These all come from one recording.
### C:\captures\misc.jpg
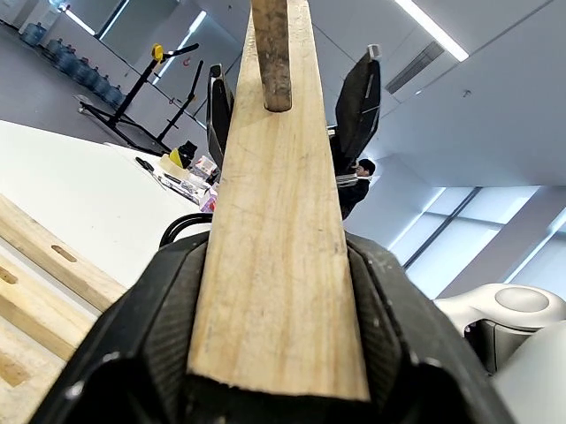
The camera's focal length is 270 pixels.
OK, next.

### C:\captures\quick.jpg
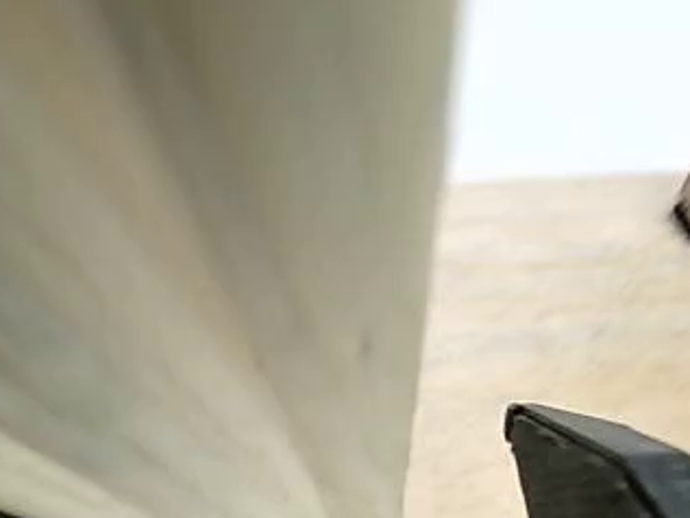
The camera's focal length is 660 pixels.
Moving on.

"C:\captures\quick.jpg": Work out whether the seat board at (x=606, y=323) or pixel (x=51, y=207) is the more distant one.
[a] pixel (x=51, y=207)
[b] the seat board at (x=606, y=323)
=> b
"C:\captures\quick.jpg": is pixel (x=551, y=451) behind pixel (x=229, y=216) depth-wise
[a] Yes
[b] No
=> a
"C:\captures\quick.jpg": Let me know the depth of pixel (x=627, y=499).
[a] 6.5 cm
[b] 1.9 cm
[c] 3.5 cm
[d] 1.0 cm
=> a
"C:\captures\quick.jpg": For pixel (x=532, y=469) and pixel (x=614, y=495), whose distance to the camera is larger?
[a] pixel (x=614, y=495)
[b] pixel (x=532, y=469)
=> b
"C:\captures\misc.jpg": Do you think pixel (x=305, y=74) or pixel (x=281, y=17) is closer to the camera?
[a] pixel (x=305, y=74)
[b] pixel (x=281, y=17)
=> b
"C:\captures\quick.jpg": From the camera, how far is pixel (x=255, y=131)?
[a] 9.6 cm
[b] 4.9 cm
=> b
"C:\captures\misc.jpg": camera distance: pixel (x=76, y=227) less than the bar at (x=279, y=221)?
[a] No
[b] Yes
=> a
